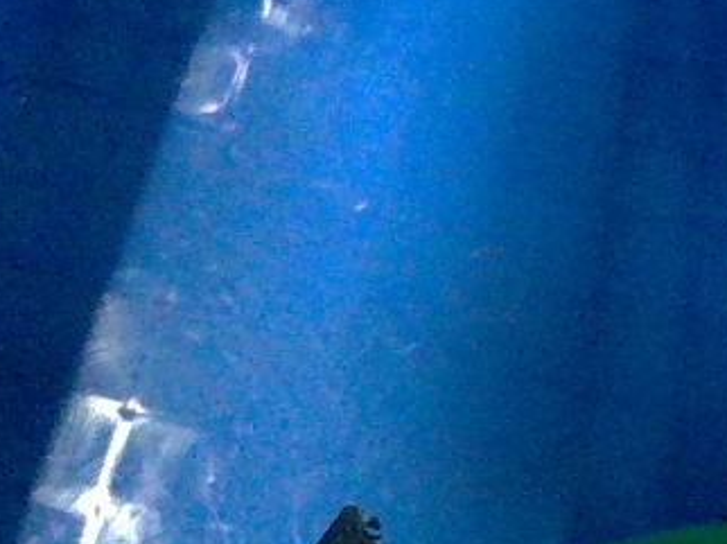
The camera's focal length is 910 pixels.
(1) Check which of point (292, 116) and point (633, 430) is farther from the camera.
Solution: Point (292, 116)
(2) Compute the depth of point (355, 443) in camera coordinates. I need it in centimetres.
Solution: ~26 cm
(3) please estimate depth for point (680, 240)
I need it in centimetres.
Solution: ~29 cm
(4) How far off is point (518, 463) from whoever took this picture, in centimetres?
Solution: ~26 cm
